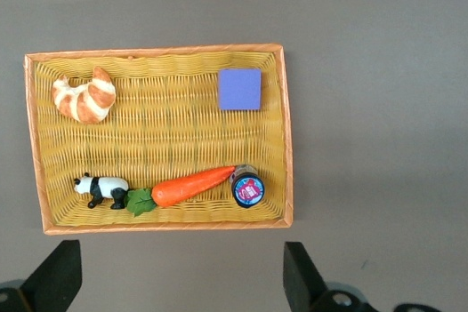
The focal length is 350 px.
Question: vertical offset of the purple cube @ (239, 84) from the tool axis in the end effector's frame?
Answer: Move the gripper 102 mm up.

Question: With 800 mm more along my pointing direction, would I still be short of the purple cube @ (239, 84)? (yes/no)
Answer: no

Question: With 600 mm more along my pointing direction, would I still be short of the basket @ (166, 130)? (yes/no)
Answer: no

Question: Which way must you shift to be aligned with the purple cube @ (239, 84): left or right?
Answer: Right.

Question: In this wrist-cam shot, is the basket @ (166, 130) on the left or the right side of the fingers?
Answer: Easy: left.

